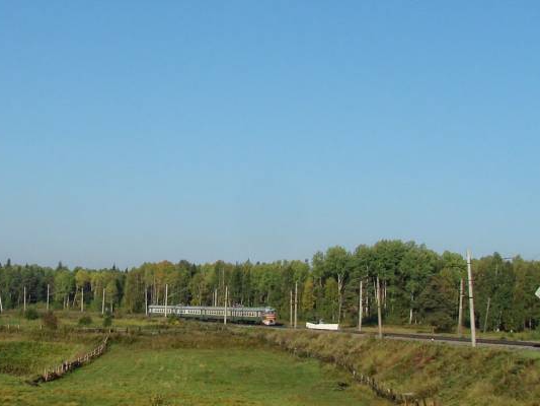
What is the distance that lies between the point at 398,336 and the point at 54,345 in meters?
34.2

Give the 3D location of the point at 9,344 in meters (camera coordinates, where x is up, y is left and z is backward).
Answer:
(-13.87, 25.47, -68.78)

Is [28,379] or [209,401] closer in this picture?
[209,401]

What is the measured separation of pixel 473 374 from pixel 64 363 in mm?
29736

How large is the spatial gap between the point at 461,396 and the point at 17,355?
4138cm

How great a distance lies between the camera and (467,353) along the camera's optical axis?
4220 centimetres

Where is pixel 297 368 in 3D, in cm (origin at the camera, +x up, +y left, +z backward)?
(-1265, -203, -5559)

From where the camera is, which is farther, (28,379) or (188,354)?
(188,354)

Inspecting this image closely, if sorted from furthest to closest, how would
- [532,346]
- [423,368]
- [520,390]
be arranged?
[532,346] → [423,368] → [520,390]

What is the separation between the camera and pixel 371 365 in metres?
51.3

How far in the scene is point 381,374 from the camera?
47729 millimetres

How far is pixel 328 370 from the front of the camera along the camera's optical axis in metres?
52.2

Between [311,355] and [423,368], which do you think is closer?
[423,368]

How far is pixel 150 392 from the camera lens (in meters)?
38.3

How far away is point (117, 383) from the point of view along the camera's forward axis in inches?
1698

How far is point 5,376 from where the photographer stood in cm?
4792

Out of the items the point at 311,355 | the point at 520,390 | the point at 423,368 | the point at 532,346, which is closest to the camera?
the point at 520,390

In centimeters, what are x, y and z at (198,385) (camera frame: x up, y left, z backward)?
(-1112, 442, -4396)

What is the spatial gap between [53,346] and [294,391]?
37435 mm

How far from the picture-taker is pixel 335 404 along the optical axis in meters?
36.1

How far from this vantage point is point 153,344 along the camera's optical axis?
75361 mm

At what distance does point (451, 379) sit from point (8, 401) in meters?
22.5

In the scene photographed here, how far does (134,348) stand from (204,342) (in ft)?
25.7
